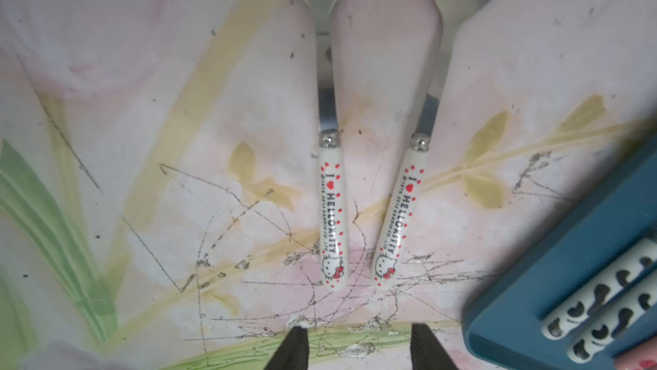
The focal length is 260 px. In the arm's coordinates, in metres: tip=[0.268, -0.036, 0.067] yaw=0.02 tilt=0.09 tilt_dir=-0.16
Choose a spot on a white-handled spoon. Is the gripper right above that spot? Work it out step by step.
White-handled spoon: pixel (333, 209)
Where the gripper would land: (351, 243)
Offset right in the picture ≈ -0.008 m
Offset up in the picture ≈ 0.028 m
Picture right, in the arm's axes = (cos(yaw), sin(yaw)) = (cos(0.02), sin(0.02)) = (1.000, 0.020)
Picture up, in the arm's axes = (-sin(yaw), cos(yaw)) = (-0.020, 1.000)
Move = offset right × picture right + offset up × picture up = -0.008 × (1.000, 0.020) + 0.028 × (-0.020, 1.000) = (-0.009, 0.028) m
Goal = tip + move = (0.268, -0.036) + (-0.009, 0.028) = (0.259, -0.008) m
Length of the move = √((-0.009)² + 0.028²) = 0.029 m
Lined up (within 0.02 m)? 0.029 ≥ 0.02, so no
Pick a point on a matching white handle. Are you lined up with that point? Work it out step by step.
Matching white handle: pixel (397, 217)
Where the gripper would land: (351, 243)
Offset right in the picture ≈ 0.022 m
Offset up in the picture ≈ 0.023 m
Picture right, in the arm's axes = (cos(yaw), sin(yaw)) = (cos(0.02), sin(0.02)) = (1.000, 0.020)
Picture up, in the arm's axes = (-sin(yaw), cos(yaw)) = (-0.020, 1.000)
Move = offset right × picture right + offset up × picture up = 0.022 × (1.000, 0.020) + 0.023 × (-0.020, 1.000) = (0.022, 0.023) m
Goal = tip + move = (0.268, -0.036) + (0.022, 0.023) = (0.290, -0.013) m
Length of the move = √(0.022² + 0.023²) = 0.032 m
Lined up (within 0.02 m)? 0.032 ≥ 0.02, so no
